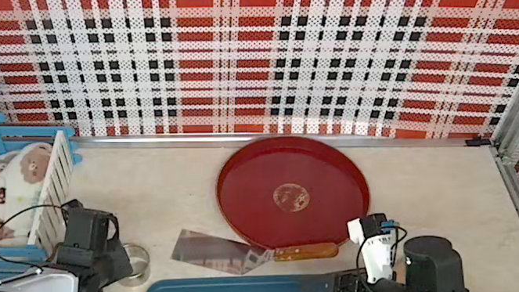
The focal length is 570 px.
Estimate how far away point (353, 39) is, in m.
1.11
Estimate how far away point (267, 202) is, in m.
1.13
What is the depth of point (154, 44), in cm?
110.9
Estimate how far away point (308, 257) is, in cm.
93.6
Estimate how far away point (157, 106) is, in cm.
125.0
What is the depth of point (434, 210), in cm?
112.1
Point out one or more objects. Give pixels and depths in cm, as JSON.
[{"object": "knife with wooden handle", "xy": [240, 257], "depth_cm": 105.3}]
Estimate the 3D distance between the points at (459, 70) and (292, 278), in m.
0.56
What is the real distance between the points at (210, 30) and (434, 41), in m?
0.43
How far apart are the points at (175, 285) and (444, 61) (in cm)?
69.1
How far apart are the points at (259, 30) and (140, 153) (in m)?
0.36
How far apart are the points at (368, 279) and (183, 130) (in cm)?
63.5
